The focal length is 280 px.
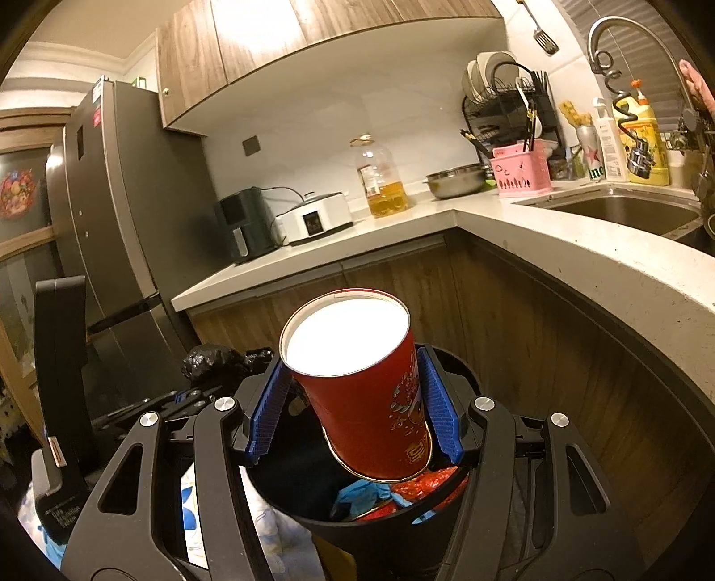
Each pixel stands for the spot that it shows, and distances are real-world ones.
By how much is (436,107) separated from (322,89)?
553 millimetres

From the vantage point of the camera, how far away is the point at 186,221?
3.282 feet

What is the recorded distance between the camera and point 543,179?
509 millimetres

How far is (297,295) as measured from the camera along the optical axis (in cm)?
80.1

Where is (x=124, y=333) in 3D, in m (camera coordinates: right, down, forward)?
(-0.913, 0.193, 0.778)

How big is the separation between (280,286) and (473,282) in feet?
1.84

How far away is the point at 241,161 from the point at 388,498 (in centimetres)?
144.8

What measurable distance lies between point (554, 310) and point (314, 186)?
114.2 cm

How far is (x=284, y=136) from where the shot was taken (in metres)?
1.16

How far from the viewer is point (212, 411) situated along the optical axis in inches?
2.71

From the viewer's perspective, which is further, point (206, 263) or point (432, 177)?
point (206, 263)

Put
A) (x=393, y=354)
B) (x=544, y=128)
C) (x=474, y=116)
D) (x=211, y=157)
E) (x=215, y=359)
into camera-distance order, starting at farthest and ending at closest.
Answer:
(x=211, y=157) → (x=474, y=116) → (x=544, y=128) → (x=215, y=359) → (x=393, y=354)

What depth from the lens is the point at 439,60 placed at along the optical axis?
0.95 metres

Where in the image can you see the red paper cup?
(375,402)

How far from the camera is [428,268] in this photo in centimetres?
73.9

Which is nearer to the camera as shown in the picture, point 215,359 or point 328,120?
point 215,359

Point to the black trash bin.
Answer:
(395, 540)

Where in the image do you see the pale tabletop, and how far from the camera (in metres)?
[559,259], 0.224 metres

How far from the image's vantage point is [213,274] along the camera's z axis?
1.12m

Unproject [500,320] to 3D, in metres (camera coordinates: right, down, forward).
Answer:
(0.347, 0.084, 0.575)
